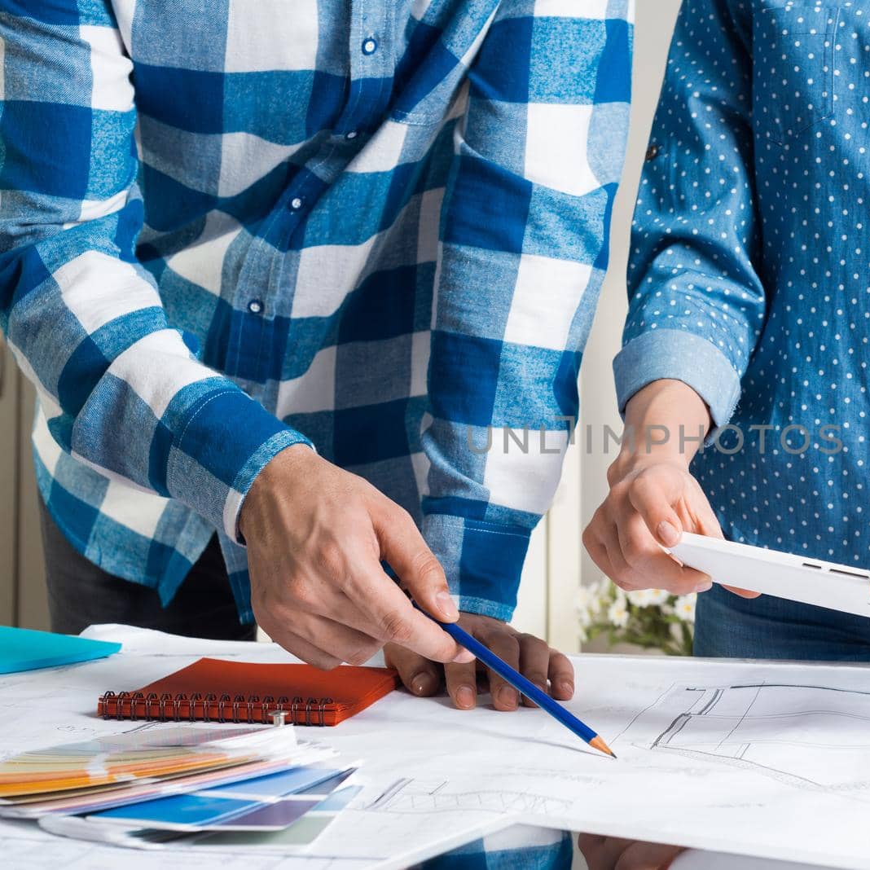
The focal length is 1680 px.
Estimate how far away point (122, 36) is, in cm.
117.9
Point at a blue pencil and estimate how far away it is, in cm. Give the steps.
Location: (525, 687)
Endpoints: (427, 613), (614, 757)
Size in the image = √((614 − 427)² + (757 − 613)²) = 236 px
Real size ≈ 14.3 cm
Distance = focal length × real size / size in the image = 1680 × 14.3 / 236 = 101.8 cm
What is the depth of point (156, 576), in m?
1.351
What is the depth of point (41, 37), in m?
1.134
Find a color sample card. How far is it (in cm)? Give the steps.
Location: (214, 801)
Endpoints: (89, 819), (339, 772)
Size in the image = √((339 − 89)² + (819 − 772)²) = 254 px
Real size ≈ 13.1 cm
Distance = focal length × real size / size in the image = 1680 × 13.1 / 254 = 86.6 cm
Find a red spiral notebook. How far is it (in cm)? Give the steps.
Location: (253, 693)
Endpoints: (99, 700), (397, 685)
Size in the image = √((397 − 99)² + (700 − 685)²) = 298 px
Real size ≈ 18.7 cm
Distance = focal length × real size / size in the image = 1680 × 18.7 / 298 = 105.4 cm
